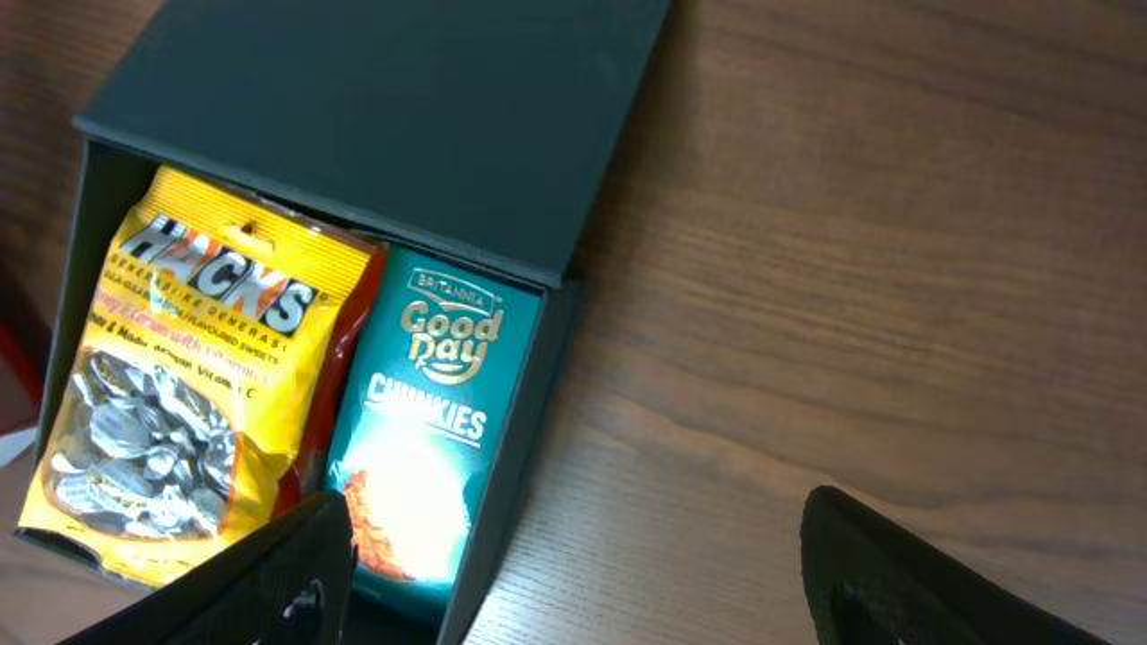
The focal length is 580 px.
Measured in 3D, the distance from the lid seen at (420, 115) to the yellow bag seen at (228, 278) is 10 centimeters.
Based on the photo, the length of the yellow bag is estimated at 17 centimeters.
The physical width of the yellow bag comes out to 9 centimeters.
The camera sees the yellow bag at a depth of 23 centimeters.
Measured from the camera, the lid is 22 centimeters away.
